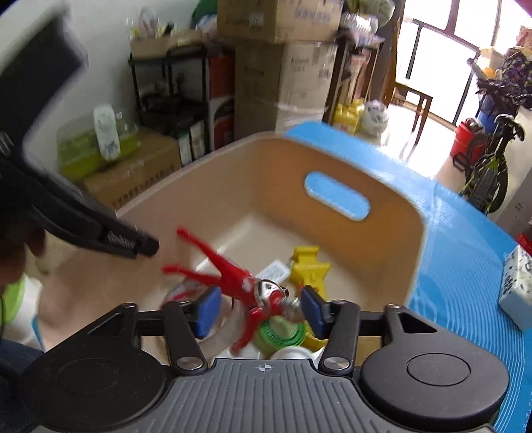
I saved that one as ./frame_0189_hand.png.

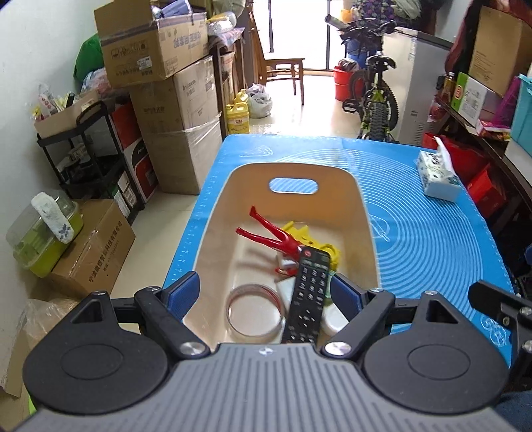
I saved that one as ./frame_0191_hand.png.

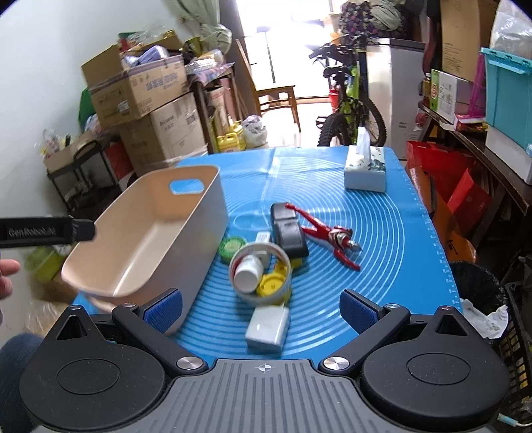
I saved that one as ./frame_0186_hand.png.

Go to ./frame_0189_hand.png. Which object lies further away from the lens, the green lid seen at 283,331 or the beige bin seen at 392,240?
My answer is the beige bin.
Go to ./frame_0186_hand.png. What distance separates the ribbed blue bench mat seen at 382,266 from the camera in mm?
I'd estimate 349 mm.
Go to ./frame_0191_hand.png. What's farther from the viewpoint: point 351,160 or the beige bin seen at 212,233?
I'd go with point 351,160.
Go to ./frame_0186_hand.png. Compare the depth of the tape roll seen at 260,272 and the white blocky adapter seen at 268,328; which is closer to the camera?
the white blocky adapter
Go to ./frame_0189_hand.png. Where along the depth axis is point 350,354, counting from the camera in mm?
Point 350,354 sits about 61 mm away.
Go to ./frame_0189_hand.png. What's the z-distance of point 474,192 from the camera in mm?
471 mm, roughly.
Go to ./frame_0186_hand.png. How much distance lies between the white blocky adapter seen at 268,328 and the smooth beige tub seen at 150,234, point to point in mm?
Looks like 353 mm.
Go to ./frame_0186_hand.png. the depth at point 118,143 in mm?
I'd estimate 1077 mm.
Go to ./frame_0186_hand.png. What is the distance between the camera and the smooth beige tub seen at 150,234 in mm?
501 mm or so.
